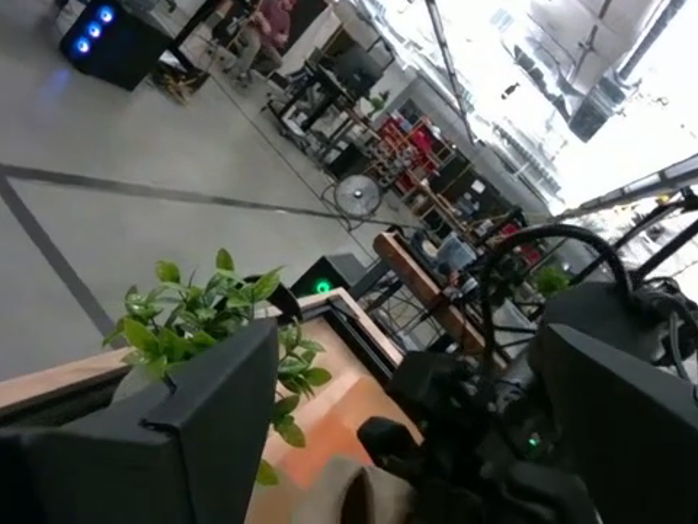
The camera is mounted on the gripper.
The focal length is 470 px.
Is it the spot at pixel (48, 274) or the spot at pixel (409, 122) that's farther from the camera? Reply in plain English. -> When the spot at pixel (48, 274) and the spot at pixel (409, 122) are compared by camera distance, the farther is the spot at pixel (409, 122).
Check whether the distance from the camera to the spot at pixel (378, 156) exceeds 3.3 metres. Reply YES or NO. -> YES
Which has the lower depth value, the spot at pixel (211, 284) or the spot at pixel (463, 69)? Reply in plain English. -> Checking the spot at pixel (211, 284) against the spot at pixel (463, 69), the one with less depth is the spot at pixel (211, 284).
